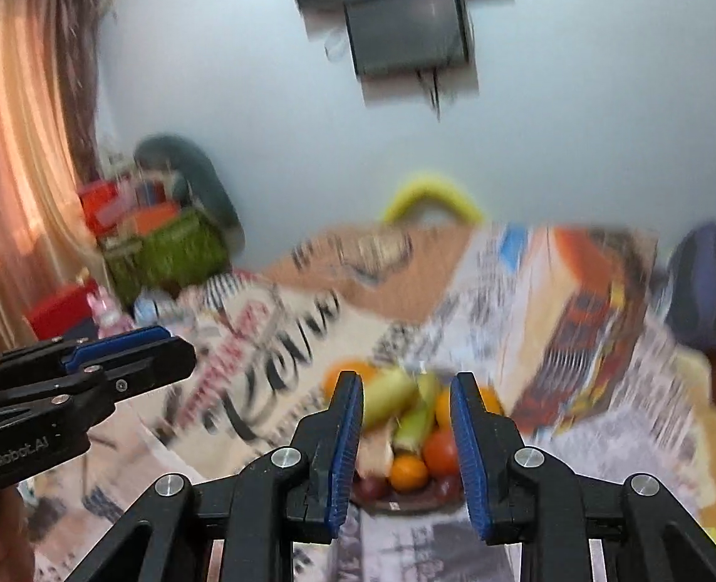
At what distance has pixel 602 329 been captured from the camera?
41.8 cm

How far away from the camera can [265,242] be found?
5.783 ft

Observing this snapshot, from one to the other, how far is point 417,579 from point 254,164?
1623mm

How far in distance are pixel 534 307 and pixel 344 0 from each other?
1.210 metres

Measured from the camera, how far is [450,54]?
3.439ft

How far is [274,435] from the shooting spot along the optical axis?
0.406 meters

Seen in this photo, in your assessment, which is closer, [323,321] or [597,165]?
[323,321]

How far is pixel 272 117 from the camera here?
144.5cm

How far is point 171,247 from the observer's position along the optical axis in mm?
1507

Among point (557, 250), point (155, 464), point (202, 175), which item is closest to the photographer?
point (155, 464)

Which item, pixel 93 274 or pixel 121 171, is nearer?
pixel 93 274

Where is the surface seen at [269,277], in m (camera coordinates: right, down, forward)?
(-0.162, -0.025, 0.692)

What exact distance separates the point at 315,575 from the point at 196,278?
5.222 feet

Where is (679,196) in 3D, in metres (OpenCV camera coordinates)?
(1.160, -0.354, 1.023)

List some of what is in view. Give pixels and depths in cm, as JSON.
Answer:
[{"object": "backpack", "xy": [702, 289], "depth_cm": 91.8}, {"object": "green basket", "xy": [163, 246], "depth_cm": 147.4}]

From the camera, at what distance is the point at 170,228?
150.5 centimetres

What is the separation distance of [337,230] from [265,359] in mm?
384

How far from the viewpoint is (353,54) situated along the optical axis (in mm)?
1152
